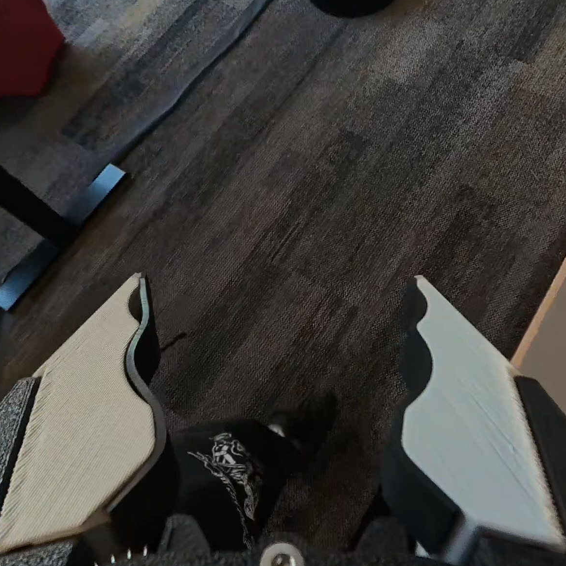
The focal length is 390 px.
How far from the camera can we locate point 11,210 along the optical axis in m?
1.03

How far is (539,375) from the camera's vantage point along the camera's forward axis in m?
0.33

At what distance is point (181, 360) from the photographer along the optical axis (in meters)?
1.06

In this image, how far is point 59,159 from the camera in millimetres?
1375

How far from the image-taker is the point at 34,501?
60mm

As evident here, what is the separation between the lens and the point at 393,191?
1.20m

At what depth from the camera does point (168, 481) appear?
0.228 feet

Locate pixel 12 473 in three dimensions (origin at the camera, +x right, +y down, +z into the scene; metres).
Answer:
(-0.046, 0.033, 0.065)

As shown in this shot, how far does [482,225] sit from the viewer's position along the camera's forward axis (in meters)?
1.12

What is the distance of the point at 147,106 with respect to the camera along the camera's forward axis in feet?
4.68
